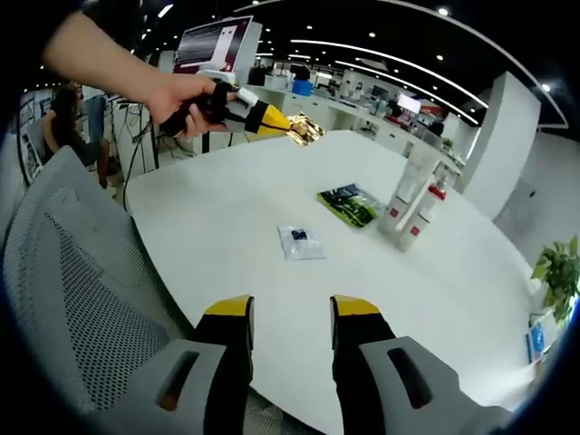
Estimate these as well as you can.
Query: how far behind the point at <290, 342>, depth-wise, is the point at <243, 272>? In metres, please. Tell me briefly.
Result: Roughly 0.058m.
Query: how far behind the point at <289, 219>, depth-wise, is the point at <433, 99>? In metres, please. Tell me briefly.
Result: Roughly 3.476m.
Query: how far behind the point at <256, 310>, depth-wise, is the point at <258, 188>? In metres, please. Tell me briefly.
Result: Roughly 0.183m.
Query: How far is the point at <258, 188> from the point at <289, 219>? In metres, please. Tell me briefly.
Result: It's about 0.103m.
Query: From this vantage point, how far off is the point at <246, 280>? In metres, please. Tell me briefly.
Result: Around 0.224m.
